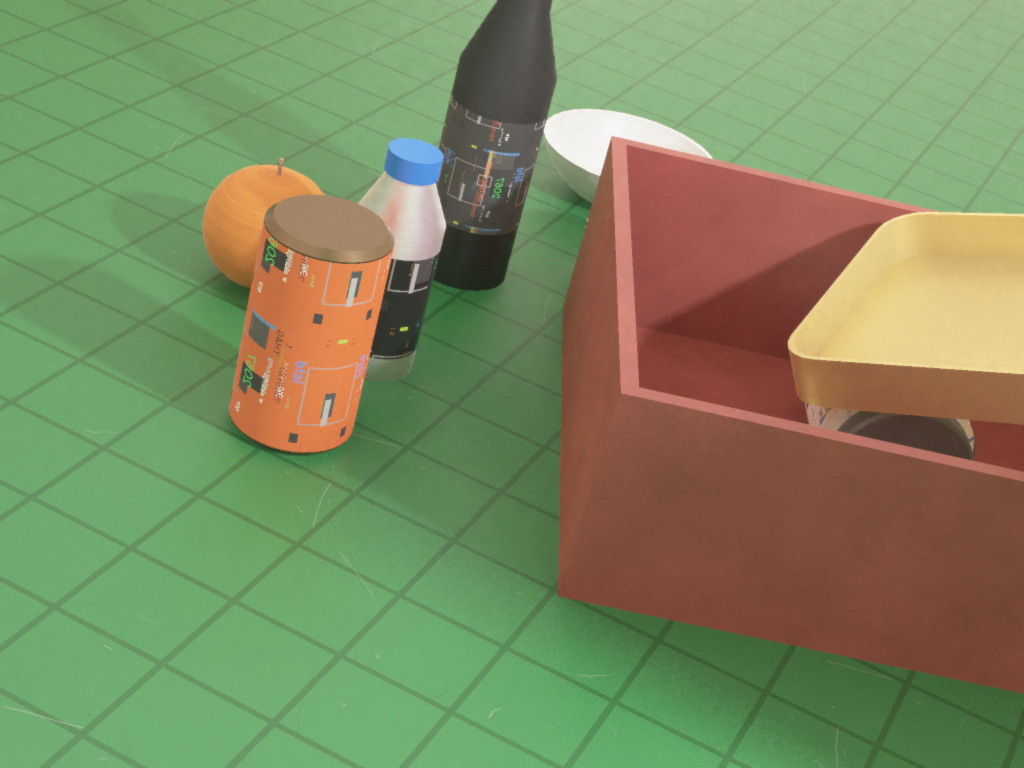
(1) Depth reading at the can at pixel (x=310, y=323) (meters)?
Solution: 0.917
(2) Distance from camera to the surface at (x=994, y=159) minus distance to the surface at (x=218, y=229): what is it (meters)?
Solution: 0.516
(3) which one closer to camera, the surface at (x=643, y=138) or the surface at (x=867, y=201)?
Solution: surface at (x=867, y=201)
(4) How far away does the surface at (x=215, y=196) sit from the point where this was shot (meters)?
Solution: 1.073
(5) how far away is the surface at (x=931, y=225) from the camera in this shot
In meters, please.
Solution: 1.097
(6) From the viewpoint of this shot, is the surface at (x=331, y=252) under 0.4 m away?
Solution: no
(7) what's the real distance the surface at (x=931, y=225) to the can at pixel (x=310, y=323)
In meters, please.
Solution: 0.396
